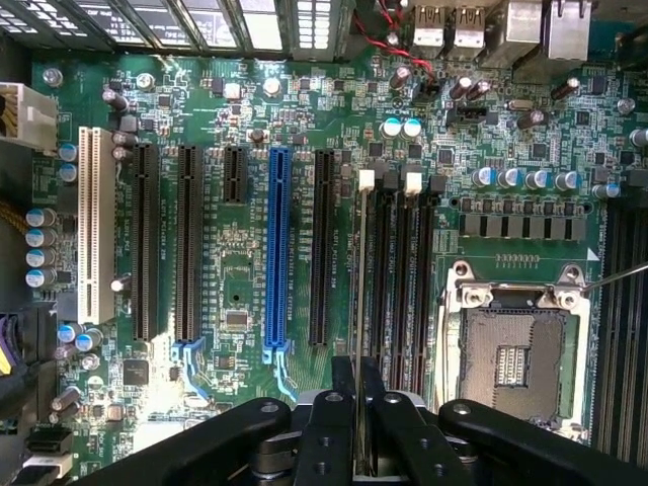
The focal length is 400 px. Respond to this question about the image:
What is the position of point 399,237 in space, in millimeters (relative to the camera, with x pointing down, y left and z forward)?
(-5, -36, 188)

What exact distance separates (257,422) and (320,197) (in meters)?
0.111

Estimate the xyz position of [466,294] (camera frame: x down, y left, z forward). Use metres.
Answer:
(0.022, -0.068, 0.189)

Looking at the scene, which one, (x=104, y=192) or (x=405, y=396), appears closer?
(x=405, y=396)

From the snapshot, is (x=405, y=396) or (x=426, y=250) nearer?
(x=405, y=396)

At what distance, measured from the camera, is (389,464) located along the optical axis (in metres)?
0.093

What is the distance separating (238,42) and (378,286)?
12.6 cm

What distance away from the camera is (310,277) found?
0.628 feet

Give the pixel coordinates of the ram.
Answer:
(359, 335)

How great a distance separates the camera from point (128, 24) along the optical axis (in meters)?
0.160

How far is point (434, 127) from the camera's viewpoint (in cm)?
18.9

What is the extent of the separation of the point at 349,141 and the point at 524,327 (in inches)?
4.90

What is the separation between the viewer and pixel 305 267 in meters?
0.191

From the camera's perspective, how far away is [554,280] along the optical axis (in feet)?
0.639

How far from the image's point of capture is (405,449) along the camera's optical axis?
8.2 cm

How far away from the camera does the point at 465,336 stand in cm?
19.3

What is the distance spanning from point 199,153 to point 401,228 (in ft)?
0.324
